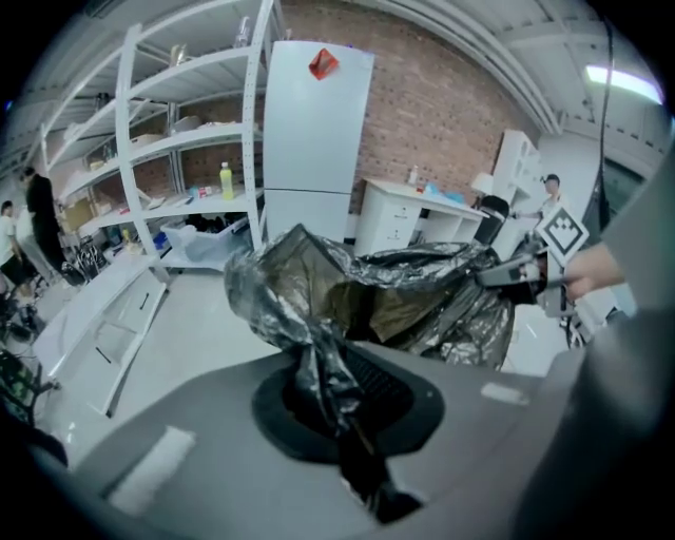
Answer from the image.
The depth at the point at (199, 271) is 114.4 cm.
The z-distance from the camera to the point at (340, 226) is 107.1 cm.
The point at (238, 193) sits 96.2 cm from the camera.
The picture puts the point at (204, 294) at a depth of 100.2 cm.
